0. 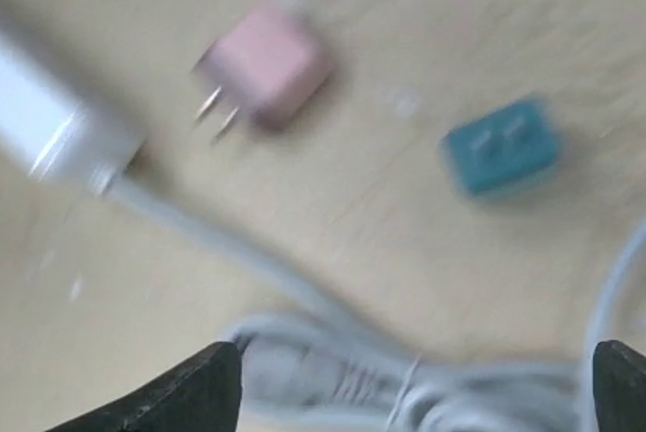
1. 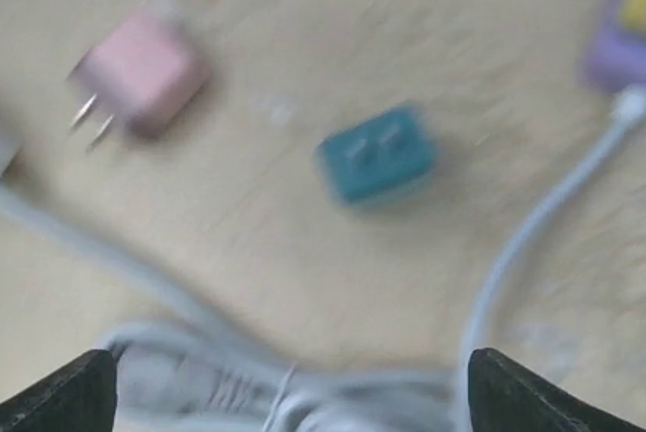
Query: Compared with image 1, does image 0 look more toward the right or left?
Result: left
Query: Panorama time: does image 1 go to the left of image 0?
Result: no
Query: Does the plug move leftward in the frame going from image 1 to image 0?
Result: no
